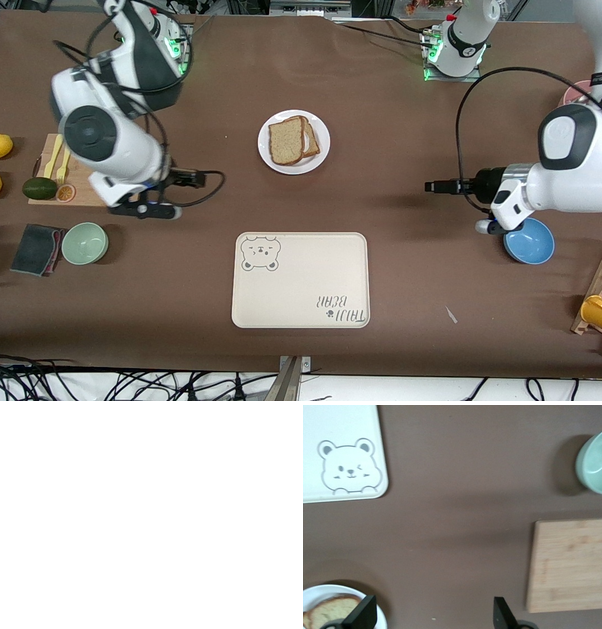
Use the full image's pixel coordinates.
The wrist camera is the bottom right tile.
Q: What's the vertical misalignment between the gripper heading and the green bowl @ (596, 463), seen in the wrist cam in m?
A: 0.164 meters up
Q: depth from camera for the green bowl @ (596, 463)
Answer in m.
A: 0.395 meters
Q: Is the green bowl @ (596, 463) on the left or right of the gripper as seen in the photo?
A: Right
